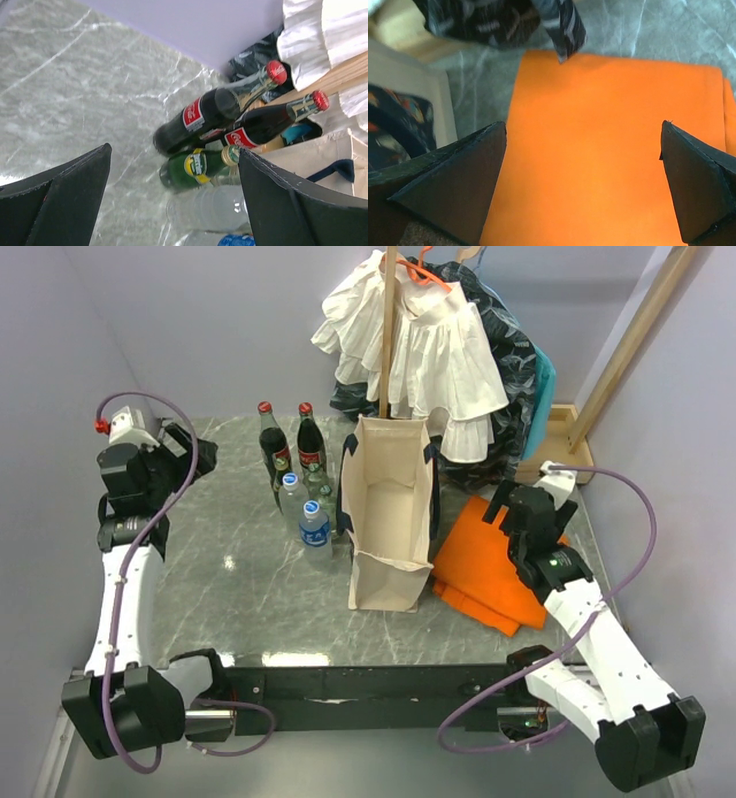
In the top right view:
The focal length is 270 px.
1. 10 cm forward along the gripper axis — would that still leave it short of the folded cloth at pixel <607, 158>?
No
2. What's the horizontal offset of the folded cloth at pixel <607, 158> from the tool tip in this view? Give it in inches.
Right by 0.9 in
